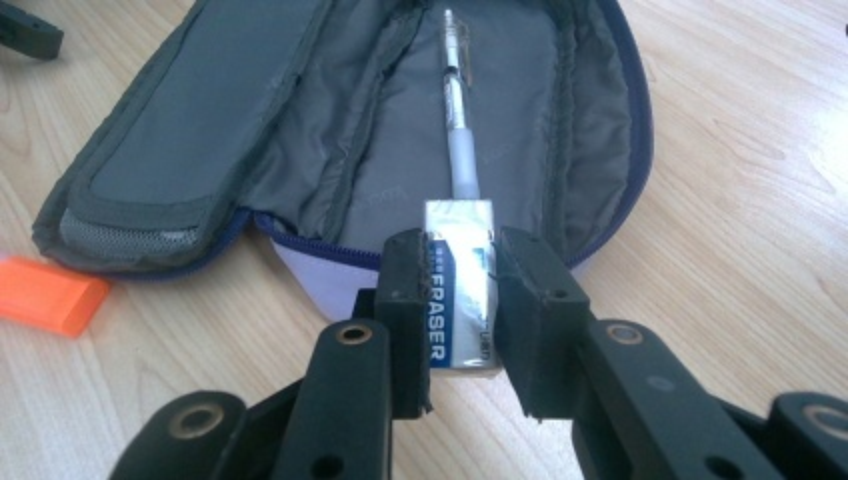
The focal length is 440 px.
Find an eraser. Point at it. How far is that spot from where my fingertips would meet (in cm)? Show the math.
Where the fingertips would meet: pixel (457, 265), depth ≈ 11.2 cm
Eraser: pixel (51, 297), depth ≈ 16.8 cm
Forward = object depth - fingertip depth = 16.8 - 11.2 = 5.6 cm
Right of the fingertips ≈ -15.4 cm
Down from the fingertips ≈ 1.6 cm
Distance = √(forward² + right² + down²) = √(5.6² + (-15.4)² + 1.6²) = 16.5 cm
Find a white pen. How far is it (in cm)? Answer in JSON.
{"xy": [461, 137], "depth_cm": 20.1}
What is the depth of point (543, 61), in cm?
22.5
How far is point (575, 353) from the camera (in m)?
0.073
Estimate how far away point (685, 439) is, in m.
0.049
